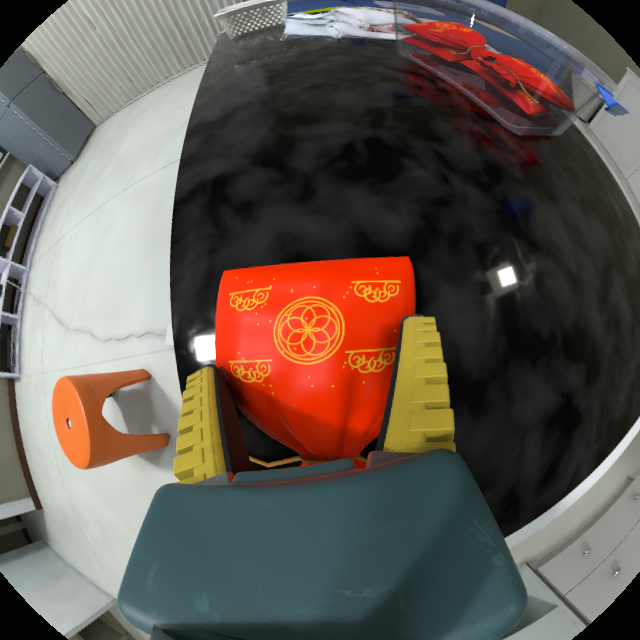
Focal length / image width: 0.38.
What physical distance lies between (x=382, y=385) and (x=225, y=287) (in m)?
0.112

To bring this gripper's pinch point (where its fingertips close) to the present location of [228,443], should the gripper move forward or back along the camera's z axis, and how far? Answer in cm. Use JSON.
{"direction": "back", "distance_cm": 6.3}

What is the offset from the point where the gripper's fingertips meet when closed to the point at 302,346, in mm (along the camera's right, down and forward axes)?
(-4, -11, -8)

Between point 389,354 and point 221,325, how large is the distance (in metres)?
0.101

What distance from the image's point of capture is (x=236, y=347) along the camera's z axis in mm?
136

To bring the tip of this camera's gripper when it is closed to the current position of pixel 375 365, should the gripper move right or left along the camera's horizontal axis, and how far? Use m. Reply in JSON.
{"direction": "right", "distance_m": 0.035}

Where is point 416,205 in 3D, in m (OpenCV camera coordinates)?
(0.074, -0.088, 0.164)

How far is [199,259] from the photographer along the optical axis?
0.174 meters

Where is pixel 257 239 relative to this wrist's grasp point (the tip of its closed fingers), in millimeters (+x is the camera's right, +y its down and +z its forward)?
(-41, -84, 33)

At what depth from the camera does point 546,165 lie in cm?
16.2

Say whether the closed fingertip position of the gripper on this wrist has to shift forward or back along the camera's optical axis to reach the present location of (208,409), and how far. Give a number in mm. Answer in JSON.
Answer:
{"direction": "back", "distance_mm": 46}

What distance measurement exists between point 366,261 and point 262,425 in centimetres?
11.7

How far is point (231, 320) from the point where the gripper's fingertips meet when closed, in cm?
5.3

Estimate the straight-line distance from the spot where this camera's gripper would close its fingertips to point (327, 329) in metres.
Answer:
0.024

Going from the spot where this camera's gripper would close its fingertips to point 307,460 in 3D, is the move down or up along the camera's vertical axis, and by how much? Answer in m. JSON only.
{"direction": "down", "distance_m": 0.058}

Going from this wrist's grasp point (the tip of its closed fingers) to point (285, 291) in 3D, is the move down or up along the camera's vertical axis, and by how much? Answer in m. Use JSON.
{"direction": "up", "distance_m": 0.041}

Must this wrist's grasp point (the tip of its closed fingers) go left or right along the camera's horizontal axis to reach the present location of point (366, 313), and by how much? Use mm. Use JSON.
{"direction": "right", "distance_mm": 31}

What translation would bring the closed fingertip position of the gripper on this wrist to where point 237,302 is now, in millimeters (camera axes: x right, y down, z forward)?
(-43, -35, 2)

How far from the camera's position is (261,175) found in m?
0.183

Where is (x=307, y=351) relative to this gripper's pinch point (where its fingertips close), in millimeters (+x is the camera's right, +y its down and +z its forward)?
(-1, -8, -9)
